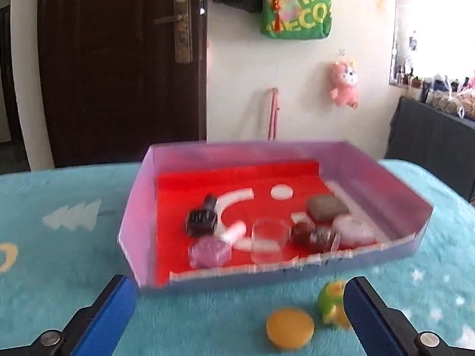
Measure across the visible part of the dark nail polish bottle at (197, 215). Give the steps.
True span ≈ 3.4 cm
Opposite edges: (187, 215), (216, 215)
Span in the image = 216 - 187 = 29 px
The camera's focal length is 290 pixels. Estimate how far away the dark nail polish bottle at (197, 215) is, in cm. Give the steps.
Distance = focal length · true span / span in the image = 290 · 3.4 / 29 = 34.0 cm
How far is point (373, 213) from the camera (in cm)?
37.5
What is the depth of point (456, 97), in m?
1.131
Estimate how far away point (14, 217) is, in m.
0.343
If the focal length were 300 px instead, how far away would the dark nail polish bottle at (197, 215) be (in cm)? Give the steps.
Distance = focal length · true span / span in the image = 300 · 3.4 / 29 = 35.2 cm
